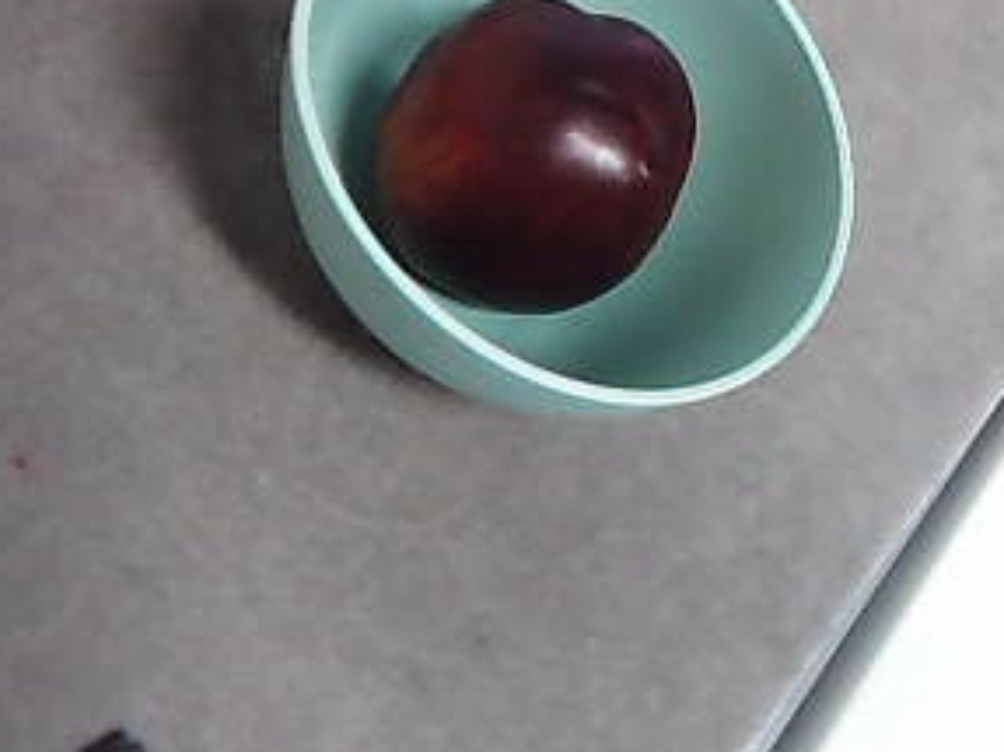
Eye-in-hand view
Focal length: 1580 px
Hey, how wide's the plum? about 0.060 m
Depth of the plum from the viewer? about 0.297 m
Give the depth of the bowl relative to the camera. about 0.329 m
